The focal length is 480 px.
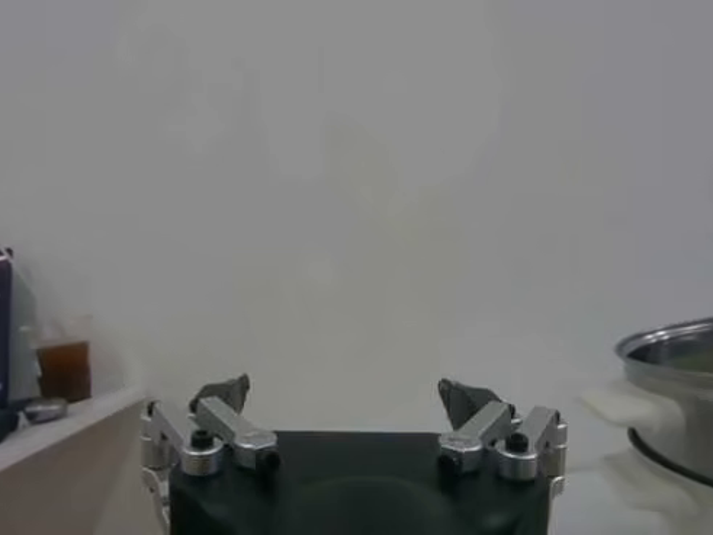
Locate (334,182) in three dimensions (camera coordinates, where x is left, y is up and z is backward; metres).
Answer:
(0.034, 0.128, -0.722)

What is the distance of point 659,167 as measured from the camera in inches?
27.38

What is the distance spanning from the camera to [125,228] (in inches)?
29.19

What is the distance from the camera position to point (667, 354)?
1.543 ft

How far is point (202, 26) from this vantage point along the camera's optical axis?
732mm

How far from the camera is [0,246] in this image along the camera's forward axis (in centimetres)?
75.3

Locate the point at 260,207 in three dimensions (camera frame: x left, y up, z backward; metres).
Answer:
(0.149, 0.092, -0.729)

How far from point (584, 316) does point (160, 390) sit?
65.2cm

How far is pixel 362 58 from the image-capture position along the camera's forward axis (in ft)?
2.363

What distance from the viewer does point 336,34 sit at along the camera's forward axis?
2.369 ft

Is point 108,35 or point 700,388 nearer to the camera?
point 700,388

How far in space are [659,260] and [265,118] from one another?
0.610m

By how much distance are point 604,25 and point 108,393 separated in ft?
3.056

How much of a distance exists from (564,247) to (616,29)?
1.050ft

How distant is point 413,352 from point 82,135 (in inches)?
24.71

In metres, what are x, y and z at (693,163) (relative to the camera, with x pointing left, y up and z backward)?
(-0.469, 0.145, -0.692)

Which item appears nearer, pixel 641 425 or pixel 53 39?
pixel 641 425

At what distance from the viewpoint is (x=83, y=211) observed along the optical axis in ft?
2.445

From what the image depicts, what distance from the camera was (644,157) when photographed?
69.7cm

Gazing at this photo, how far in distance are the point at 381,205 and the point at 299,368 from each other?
0.903ft

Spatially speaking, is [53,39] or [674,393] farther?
[53,39]
